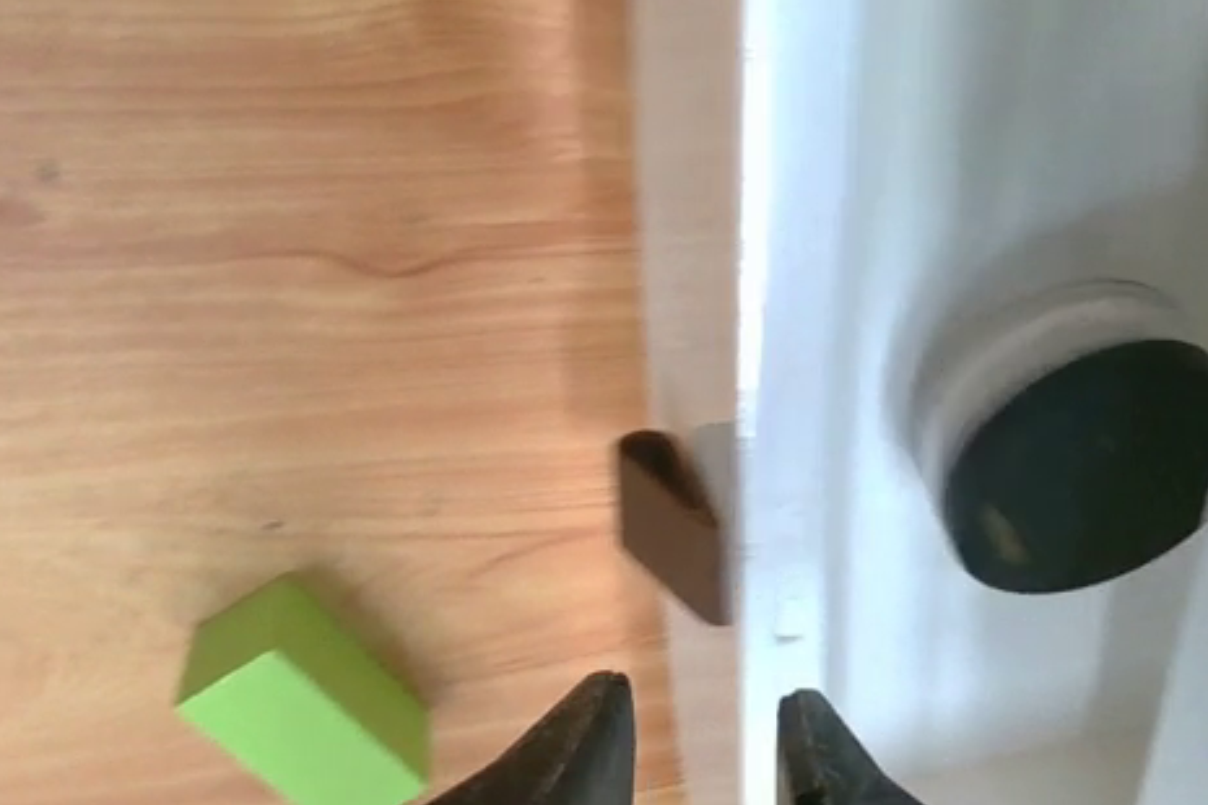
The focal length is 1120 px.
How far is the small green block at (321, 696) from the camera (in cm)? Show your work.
Physical size: about 3.2 cm
Edges: (250, 770), (364, 653)
Size in pixels = sqrt((364 - 250)^2 + (770 - 653)^2) = 163 px
Distance from the camera = focal length * physical size / size in pixels = 1120 * 3.2 / 163 = 22.0 cm
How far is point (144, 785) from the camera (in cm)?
25.1
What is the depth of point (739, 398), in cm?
14.9
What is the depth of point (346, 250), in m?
0.198
